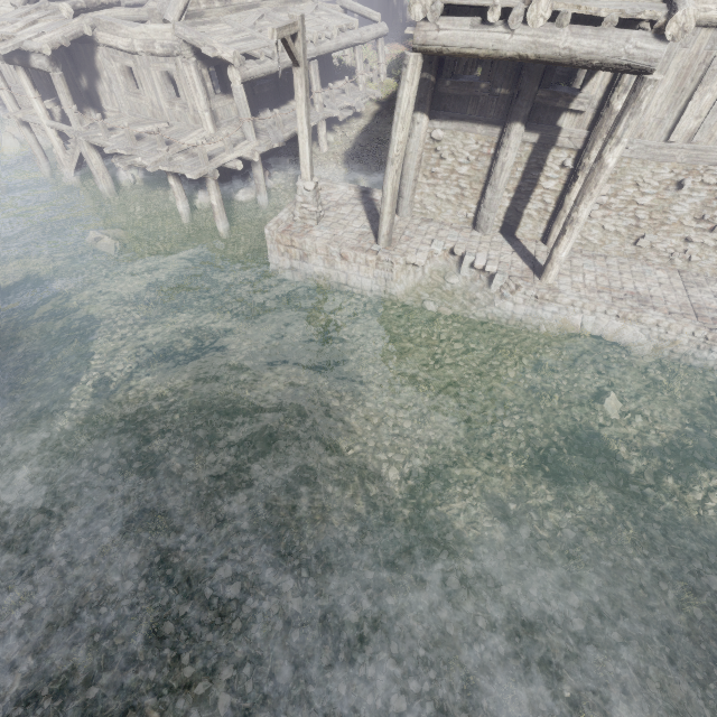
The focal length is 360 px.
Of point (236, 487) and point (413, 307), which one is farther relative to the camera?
point (413, 307)

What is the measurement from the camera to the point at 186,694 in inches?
200

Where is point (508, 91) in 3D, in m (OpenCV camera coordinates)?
(3.75, -6.70, 8.99)

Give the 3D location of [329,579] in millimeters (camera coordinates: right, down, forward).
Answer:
(-487, 3775, 6117)

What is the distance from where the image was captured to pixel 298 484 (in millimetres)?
7293

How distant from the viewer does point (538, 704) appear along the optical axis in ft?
16.7

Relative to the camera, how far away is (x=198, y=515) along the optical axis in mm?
6844

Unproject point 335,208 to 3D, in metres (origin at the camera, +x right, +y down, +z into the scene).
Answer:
(-0.78, -5.06, 12.13)

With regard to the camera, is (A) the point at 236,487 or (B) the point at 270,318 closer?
(A) the point at 236,487

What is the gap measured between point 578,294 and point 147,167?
14577 mm

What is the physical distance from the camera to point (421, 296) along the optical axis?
1104cm

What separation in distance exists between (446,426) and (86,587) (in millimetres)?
7276

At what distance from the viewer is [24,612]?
18.8 ft

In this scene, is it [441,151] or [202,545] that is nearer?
[202,545]

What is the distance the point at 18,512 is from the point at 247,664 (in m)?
5.31

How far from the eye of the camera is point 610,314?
9.16m

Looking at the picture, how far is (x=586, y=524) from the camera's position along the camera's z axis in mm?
6758

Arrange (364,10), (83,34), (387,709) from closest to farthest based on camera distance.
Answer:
(387,709), (83,34), (364,10)

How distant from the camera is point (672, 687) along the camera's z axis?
206 inches

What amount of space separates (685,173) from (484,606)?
1111cm

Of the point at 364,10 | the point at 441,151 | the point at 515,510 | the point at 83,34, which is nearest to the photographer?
the point at 515,510

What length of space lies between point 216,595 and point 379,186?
1516 centimetres

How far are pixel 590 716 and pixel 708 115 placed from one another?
39.1 feet
